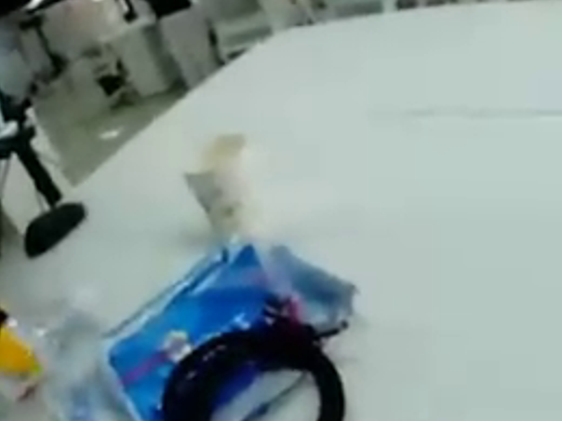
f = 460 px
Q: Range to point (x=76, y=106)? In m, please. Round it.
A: Looks like 4.33 meters.
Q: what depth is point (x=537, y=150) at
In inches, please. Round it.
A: 15 inches.
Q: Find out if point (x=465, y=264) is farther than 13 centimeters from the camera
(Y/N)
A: Y
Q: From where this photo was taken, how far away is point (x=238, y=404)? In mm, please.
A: It's about 249 millimeters away.
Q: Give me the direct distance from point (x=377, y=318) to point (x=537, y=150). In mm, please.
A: Straight line: 246 millimeters.
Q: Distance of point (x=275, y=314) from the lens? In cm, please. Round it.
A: 29 centimeters or so.
